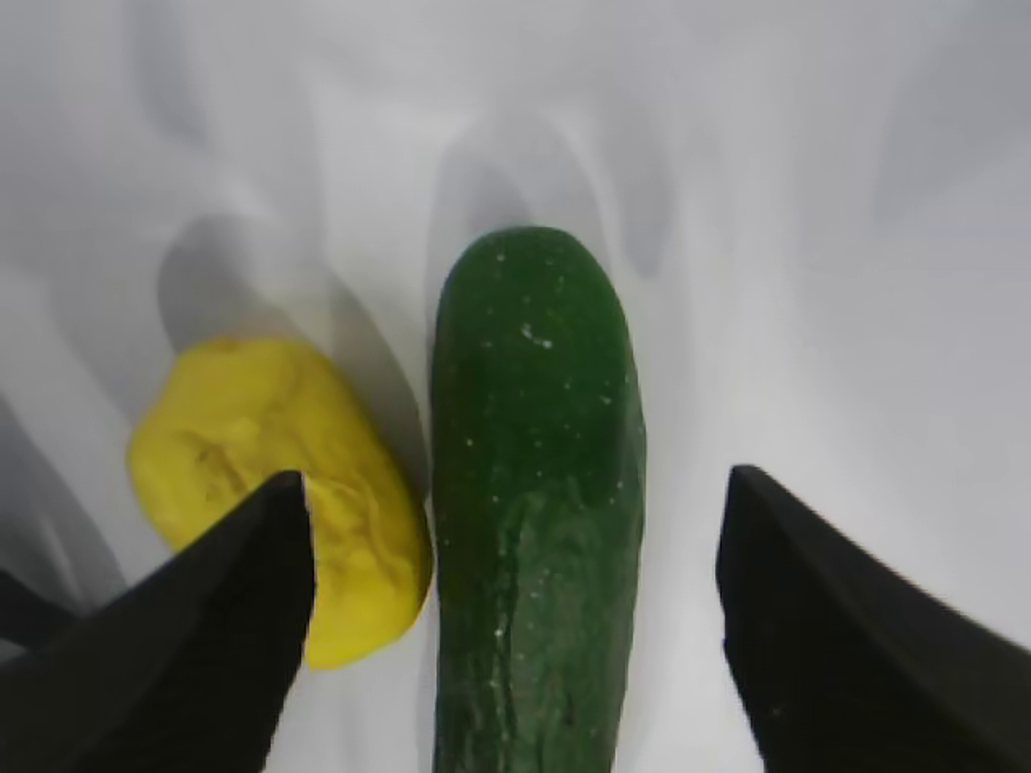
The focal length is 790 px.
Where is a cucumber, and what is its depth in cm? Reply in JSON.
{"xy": [532, 516], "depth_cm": 13.4}
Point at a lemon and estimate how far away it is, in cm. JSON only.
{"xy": [355, 546], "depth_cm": 14.6}
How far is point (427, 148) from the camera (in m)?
0.164
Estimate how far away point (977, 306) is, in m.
0.162
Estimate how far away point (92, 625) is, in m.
0.078
